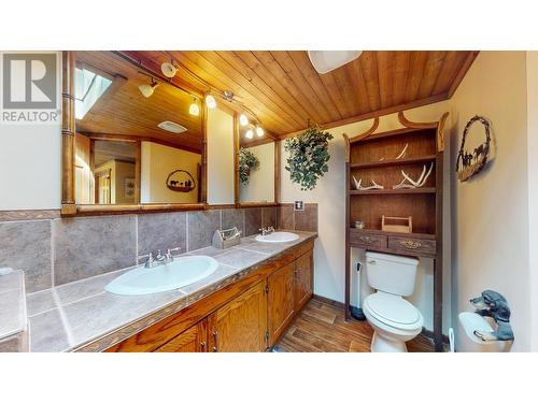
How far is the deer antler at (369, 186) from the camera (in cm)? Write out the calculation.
Endpoints: (352, 181), (383, 188)
Physical size ≈ 32.5 cm
Size in pixels = √((383 - 352)² + (188 - 181)²) = 32 px
Focal length ≈ 170 px
Depth = focal length · physical size / size in pixels = 170 · 32.5 / 32 = 172.7 cm
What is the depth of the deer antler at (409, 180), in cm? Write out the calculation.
Endpoints: (393, 188), (433, 162)
Physical size ≈ 42.0 cm
Size in pixels = √((433 - 393)² + (188 - 162)²) = 48 px
Depth = focal length · physical size / size in pixels = 170 · 42.0 / 48 = 148.8 cm
